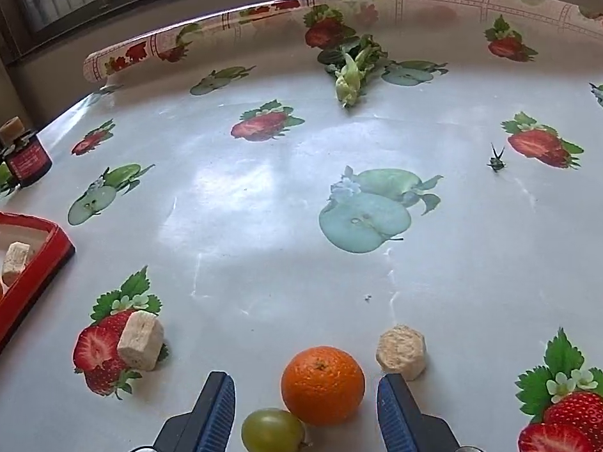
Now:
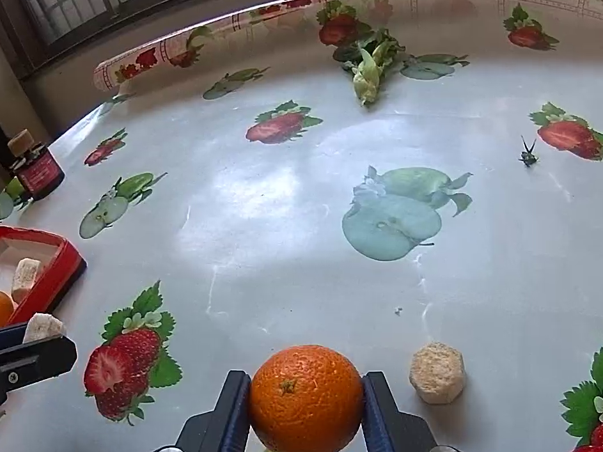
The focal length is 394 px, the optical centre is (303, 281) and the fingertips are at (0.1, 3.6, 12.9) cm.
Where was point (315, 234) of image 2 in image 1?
[294, 227]
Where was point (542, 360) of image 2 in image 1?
[499, 346]
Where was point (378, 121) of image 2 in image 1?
[357, 123]
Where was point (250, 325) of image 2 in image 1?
[233, 308]
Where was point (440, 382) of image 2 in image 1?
[403, 359]
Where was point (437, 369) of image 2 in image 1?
[401, 348]
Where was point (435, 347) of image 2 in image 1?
[400, 329]
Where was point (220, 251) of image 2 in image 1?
[205, 240]
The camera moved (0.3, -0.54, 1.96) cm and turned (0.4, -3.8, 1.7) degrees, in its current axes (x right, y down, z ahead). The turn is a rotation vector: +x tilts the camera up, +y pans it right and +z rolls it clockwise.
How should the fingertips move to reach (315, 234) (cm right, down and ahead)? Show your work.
Match in image 1: (294, 227)
Lens distortion: small
Without the rotation = (294, 227) rotated by (-0.4, 3.8, -1.7) degrees = (319, 230)
Parallax in x = 319 − 315 = 4 px, too small to triangulate
Depth ≈ 24.3 cm
Right of the camera = (x − centre x) × depth / focal length = (315 − 303) × 24.3 / 394 = 0.7 cm
Down from the camera = (y − centre y) × depth / focal length = (234 − 281) × 24.3 / 394 = -2.9 cm
From the fingertips = (right, down, depth) − fingertips = (0.7, -2.9, 24.3) − (0.1, 3.6, 12.9) = (0.6, -6.5, 11.4) cm
Is that point where the fingertips would close? no
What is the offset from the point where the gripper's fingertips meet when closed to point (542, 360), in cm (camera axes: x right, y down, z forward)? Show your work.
Match in image 1: (499, 346)
Lens distortion: too large to triangulate
Depth ≈ 15.4 cm
Right of the camera ≈ 11.0 cm
Down from the camera ≈ 3.6 cm
From the fingertips = (right, down, depth) − fingertips = (11.0, 3.6, 15.4) − (0.1, 3.6, 12.9) = (10.9, 0.0, 2.5) cm
Is that point where the fingertips would close? no
